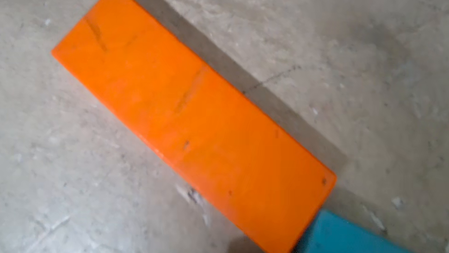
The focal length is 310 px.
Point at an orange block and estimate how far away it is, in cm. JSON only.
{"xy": [224, 146], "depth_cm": 9.1}
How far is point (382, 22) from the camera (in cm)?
11.4
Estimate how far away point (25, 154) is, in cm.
10.3
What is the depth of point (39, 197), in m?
0.101
